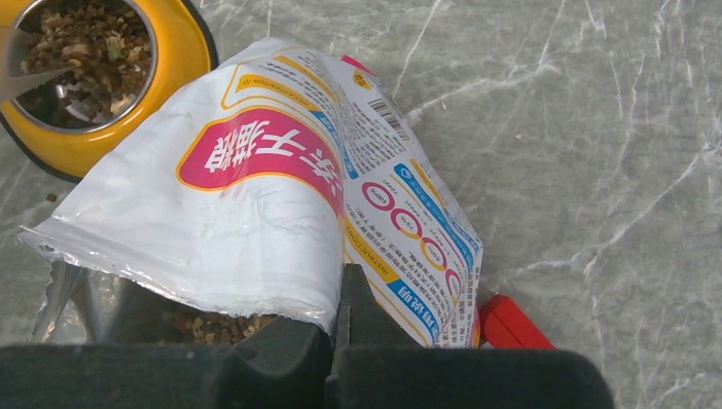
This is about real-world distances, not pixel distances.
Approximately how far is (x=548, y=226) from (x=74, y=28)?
486 mm

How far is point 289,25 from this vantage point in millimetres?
448

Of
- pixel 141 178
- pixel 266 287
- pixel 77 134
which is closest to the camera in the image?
pixel 266 287

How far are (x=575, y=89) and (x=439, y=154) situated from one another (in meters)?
0.149

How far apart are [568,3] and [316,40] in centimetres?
25.5

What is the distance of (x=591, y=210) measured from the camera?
42.0 centimetres

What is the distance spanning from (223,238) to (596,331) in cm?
38.9

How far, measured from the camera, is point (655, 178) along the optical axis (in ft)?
1.390

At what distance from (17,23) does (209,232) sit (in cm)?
40.7

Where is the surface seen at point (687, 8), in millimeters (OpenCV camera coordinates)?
(327, -196, 446)

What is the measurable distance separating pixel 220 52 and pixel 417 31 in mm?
196

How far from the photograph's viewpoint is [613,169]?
0.425m

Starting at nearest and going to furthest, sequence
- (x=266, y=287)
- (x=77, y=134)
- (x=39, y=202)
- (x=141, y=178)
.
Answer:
(x=266, y=287), (x=141, y=178), (x=77, y=134), (x=39, y=202)

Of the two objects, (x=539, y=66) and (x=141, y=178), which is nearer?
(x=141, y=178)

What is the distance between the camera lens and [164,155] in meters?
0.166

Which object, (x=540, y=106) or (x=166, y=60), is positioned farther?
(x=540, y=106)

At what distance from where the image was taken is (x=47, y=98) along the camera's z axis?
0.416 metres

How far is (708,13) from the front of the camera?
446 mm

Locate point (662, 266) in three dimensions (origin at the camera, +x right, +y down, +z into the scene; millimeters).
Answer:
(282, 58, 412)

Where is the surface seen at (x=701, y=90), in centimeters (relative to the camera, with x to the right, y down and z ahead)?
(33.4, -11.1, 43.5)

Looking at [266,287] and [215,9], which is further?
[215,9]

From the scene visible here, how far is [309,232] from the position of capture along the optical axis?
119 mm

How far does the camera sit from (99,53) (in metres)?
0.425
